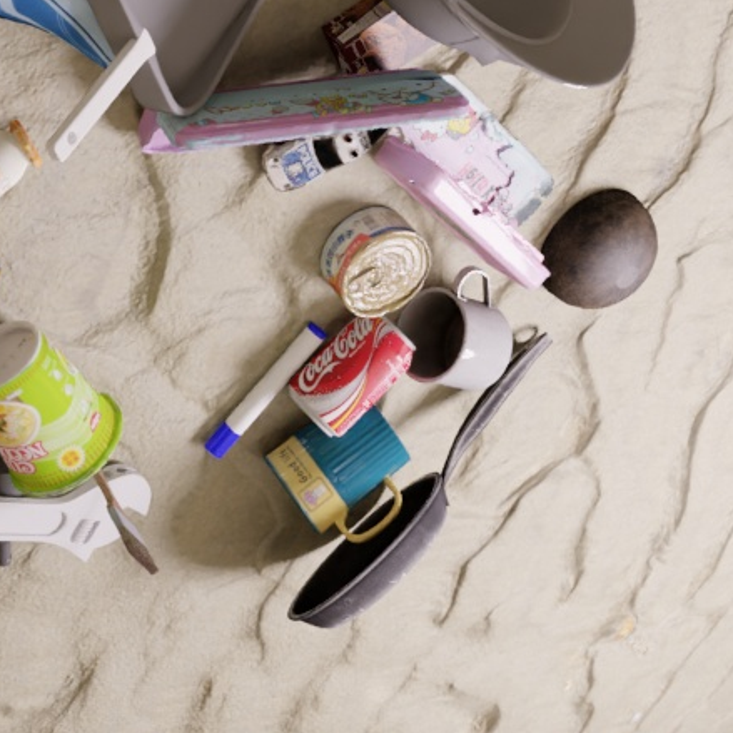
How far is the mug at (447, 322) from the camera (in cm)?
134.7
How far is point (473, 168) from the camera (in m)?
1.228
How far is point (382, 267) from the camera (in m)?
1.258
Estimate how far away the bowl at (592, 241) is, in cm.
141.7
